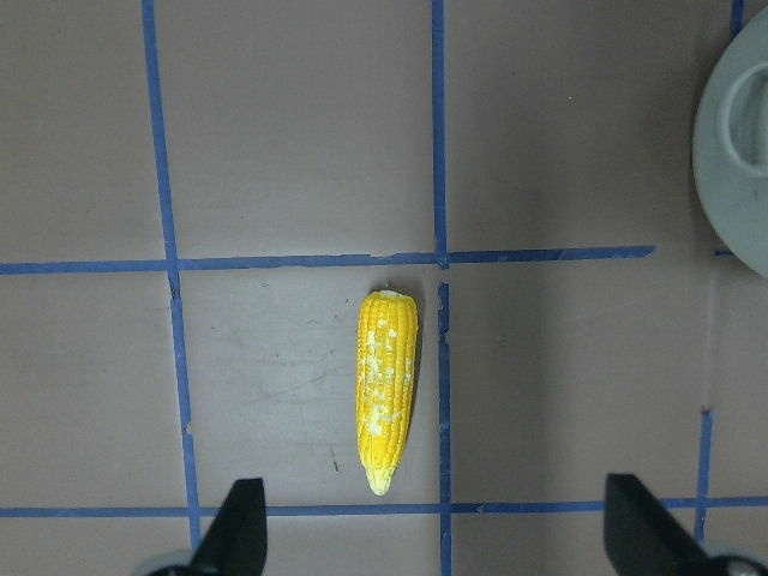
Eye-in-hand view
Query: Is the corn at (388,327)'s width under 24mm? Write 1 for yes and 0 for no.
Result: 0
